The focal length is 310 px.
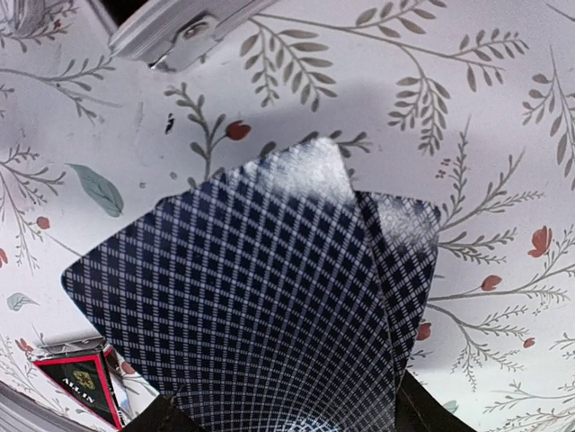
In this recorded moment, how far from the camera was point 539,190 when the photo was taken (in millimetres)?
79

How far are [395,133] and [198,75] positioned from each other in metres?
0.057

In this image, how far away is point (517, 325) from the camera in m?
0.094

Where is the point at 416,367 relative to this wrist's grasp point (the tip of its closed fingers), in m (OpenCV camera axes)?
(0.048, 0.007, 0.008)

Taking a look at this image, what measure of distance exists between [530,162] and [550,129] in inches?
0.58

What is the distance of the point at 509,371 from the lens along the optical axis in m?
0.102

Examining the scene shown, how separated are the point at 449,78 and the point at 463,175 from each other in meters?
0.029

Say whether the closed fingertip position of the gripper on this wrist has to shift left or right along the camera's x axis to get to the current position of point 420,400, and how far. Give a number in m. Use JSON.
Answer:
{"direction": "right", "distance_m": 0.031}

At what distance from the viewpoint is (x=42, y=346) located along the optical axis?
0.114 m

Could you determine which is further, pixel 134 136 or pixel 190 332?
pixel 134 136

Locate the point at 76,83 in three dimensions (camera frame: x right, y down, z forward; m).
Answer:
(-0.070, -0.043, 0.078)

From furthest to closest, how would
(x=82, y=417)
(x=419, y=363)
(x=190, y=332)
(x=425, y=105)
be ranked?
(x=82, y=417)
(x=419, y=363)
(x=425, y=105)
(x=190, y=332)

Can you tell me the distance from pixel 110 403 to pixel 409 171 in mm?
155

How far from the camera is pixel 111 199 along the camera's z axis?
88 mm

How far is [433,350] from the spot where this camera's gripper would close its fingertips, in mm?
53

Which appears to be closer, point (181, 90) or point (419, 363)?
point (181, 90)

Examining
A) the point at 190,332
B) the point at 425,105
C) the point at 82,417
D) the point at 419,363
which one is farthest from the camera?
the point at 82,417

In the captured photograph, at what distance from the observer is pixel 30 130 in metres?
0.083

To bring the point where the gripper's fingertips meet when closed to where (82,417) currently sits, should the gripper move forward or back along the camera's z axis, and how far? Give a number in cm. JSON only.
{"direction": "forward", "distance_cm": 3.7}

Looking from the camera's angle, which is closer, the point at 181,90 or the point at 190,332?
the point at 190,332

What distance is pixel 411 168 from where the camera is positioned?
81 millimetres

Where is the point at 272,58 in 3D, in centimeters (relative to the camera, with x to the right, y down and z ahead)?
(-0.4, -4.1, 7.5)

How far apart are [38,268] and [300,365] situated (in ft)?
0.384

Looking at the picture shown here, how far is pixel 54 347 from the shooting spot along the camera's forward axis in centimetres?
11.0

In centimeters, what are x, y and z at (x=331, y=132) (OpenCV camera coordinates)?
(1.1, -2.2, 8.0)

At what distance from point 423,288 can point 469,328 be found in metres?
0.057

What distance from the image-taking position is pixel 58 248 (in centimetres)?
9.6
